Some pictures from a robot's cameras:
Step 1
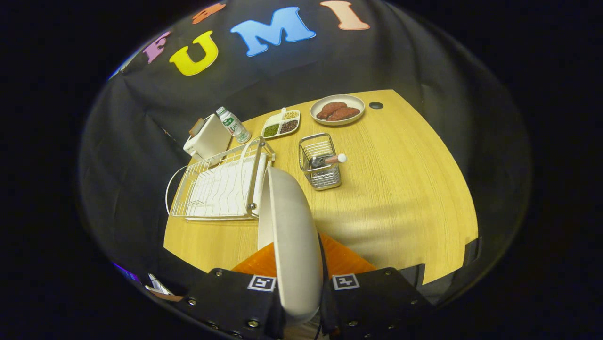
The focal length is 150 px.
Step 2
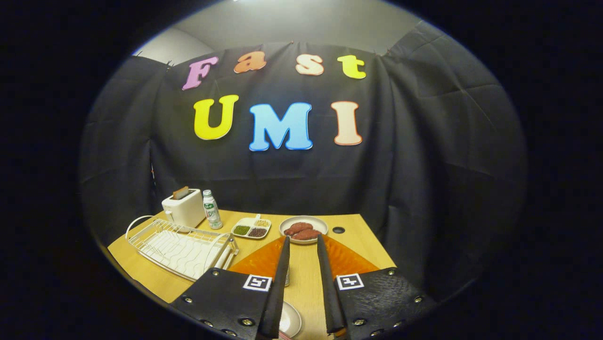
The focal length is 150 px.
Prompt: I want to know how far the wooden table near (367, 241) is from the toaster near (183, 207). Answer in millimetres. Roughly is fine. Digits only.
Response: 741

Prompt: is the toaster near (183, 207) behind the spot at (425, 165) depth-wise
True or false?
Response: false

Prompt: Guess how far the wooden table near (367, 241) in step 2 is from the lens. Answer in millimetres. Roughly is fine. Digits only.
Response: 507

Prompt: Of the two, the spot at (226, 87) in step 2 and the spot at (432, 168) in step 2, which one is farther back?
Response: spot at (226, 87) in step 2

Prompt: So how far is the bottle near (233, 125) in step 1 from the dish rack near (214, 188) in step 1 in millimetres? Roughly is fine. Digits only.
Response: 277

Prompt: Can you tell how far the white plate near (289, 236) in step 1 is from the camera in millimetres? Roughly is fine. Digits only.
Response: 84

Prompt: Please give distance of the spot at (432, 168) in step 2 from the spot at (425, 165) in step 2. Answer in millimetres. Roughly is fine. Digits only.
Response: 44

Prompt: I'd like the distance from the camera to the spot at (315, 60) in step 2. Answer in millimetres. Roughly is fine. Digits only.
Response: 732

